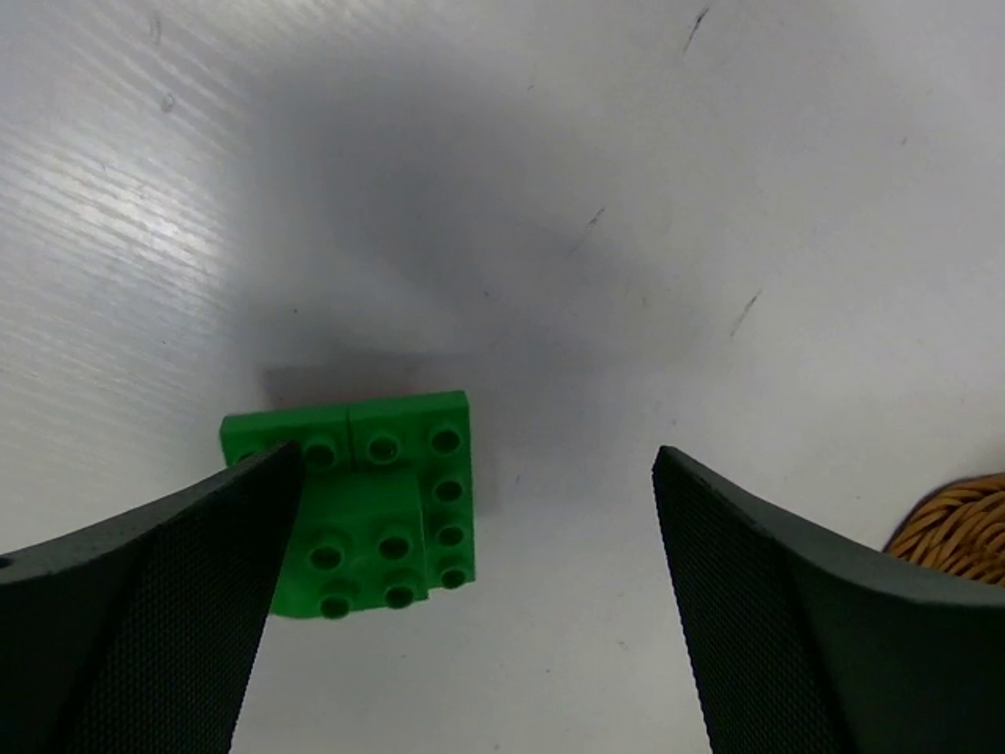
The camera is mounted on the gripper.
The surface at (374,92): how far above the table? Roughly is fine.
roughly 0 cm
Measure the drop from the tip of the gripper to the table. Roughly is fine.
roughly 5 cm
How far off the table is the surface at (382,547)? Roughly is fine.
roughly 5 cm
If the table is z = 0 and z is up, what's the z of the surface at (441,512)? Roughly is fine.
roughly 3 cm
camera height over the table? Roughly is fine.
roughly 17 cm
